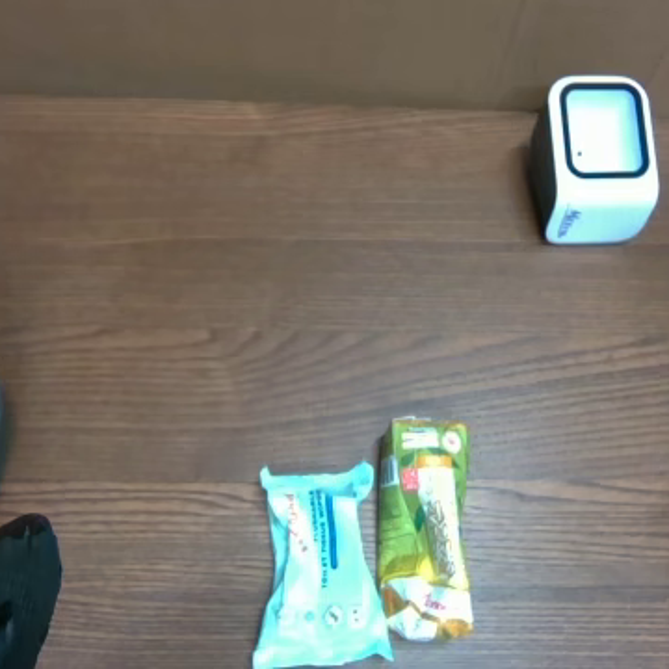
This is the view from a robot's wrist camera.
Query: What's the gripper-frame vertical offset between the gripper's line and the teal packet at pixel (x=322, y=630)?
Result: Around 250 mm down, I think.
